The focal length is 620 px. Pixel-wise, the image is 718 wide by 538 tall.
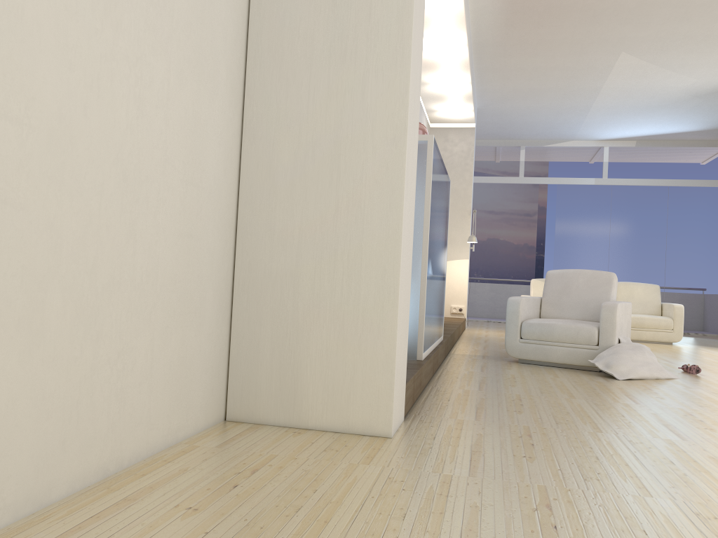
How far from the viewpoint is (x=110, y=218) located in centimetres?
180

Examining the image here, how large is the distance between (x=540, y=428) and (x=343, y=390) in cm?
96

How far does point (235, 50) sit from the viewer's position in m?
2.59

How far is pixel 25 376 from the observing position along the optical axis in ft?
4.92

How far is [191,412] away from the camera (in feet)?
7.73

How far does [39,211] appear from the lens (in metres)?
1.52

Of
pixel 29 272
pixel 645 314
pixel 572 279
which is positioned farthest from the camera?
pixel 645 314

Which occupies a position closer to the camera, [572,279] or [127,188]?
[127,188]

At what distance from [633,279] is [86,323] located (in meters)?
11.6

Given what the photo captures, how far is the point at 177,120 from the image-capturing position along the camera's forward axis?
215 cm

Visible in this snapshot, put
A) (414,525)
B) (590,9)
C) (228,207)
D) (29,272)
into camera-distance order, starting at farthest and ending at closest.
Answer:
(590,9) → (228,207) → (414,525) → (29,272)

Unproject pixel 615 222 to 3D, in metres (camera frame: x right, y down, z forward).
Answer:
(4.86, -0.88, 11.76)

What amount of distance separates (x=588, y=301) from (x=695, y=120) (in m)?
6.34

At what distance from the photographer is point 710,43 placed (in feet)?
23.4

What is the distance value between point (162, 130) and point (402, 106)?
98 cm

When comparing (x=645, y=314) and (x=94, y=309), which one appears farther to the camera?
(x=645, y=314)

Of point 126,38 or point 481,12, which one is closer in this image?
point 126,38

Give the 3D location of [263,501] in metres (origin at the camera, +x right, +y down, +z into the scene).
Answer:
(-0.26, 0.64, 1.71)

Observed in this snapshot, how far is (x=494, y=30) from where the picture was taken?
7.09 m

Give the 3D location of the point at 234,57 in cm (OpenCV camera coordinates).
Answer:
(-52, -88, 258)

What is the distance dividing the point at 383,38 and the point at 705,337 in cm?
1045

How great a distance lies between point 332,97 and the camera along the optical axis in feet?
8.52

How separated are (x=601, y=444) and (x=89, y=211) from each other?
7.04 feet
